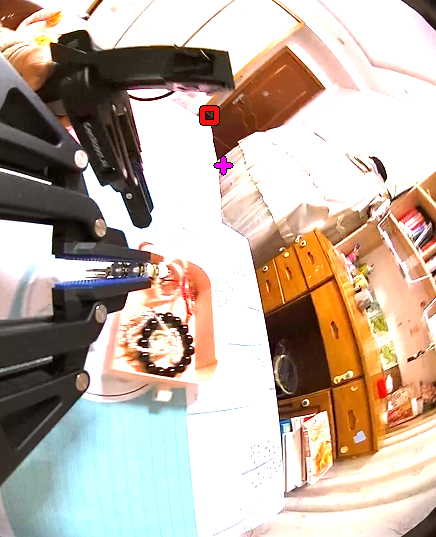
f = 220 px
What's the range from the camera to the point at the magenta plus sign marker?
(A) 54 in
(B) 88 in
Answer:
(B) 88 in
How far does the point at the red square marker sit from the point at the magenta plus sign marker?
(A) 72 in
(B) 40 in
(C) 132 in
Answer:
(B) 40 in
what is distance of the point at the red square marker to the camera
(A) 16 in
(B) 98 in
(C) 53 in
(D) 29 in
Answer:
(B) 98 in
